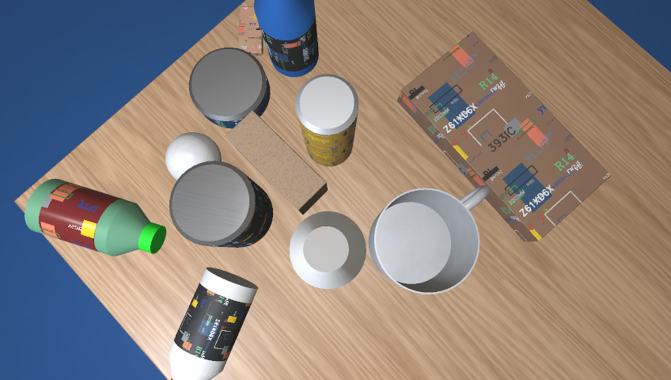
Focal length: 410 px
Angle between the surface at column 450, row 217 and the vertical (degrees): 1 deg
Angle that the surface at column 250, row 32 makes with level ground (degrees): 0 deg
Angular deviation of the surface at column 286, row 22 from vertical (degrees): 29 deg
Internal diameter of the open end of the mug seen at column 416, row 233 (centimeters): 9.2 cm
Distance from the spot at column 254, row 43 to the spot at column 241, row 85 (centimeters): 6.8 cm
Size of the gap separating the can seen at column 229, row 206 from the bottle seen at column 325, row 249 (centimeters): 4.0 cm
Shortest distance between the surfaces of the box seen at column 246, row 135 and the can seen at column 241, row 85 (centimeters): 0.8 cm
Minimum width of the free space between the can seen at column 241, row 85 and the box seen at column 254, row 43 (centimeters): 0.5 cm
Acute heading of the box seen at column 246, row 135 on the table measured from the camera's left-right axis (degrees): 45 deg
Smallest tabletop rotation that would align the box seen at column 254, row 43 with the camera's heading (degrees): 1 deg
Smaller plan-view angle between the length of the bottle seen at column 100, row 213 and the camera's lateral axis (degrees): 17 deg
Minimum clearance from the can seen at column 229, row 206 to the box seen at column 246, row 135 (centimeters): 1.1 cm
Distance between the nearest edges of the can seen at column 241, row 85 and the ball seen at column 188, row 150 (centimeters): 1.9 cm
